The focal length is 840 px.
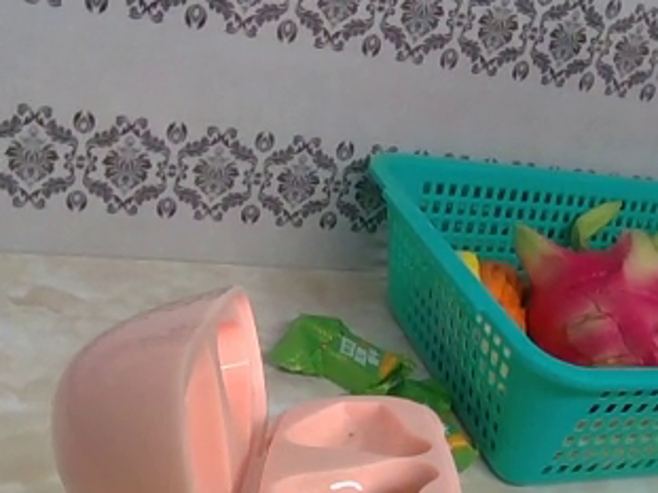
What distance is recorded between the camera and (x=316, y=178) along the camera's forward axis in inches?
23.91

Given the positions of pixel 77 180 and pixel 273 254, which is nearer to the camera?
pixel 77 180

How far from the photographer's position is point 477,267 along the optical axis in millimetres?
528

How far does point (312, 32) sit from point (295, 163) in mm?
93

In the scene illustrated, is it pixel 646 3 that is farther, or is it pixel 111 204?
pixel 646 3

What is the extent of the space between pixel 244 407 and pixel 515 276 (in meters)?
0.508

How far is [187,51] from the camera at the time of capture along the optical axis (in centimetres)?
53.7

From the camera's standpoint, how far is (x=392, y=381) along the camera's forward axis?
506mm

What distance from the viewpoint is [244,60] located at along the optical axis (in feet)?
1.803

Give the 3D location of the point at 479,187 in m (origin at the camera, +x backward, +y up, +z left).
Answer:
(-0.615, 0.044, -0.111)

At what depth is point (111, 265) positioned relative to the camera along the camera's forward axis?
0.581 metres

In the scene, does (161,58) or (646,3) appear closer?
(161,58)

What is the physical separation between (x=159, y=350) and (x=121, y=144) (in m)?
0.499

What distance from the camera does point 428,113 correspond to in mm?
606

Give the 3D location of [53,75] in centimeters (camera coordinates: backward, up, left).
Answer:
(-52.0, 10.5, 16.9)

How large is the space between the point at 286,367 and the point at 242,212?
14.0cm

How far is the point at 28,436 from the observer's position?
1.376 feet
